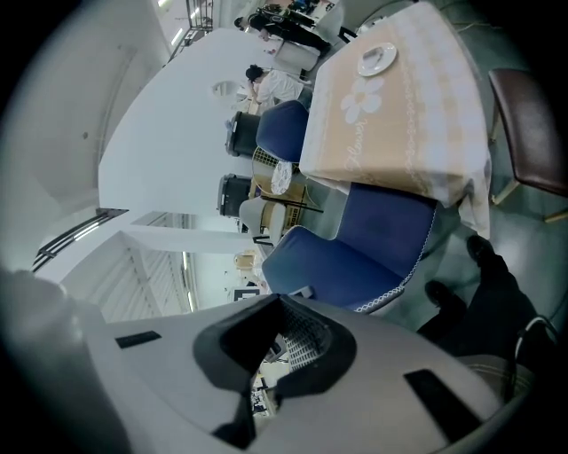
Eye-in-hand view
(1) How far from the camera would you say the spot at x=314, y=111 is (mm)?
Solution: 476 millimetres
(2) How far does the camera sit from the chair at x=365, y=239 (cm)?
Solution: 49.8 centimetres
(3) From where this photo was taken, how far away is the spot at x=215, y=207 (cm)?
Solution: 222.2 centimetres
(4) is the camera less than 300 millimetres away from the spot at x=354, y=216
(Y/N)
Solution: N
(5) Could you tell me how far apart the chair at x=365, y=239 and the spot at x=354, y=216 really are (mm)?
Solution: 117 millimetres
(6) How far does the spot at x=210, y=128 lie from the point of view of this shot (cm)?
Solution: 172.9 centimetres
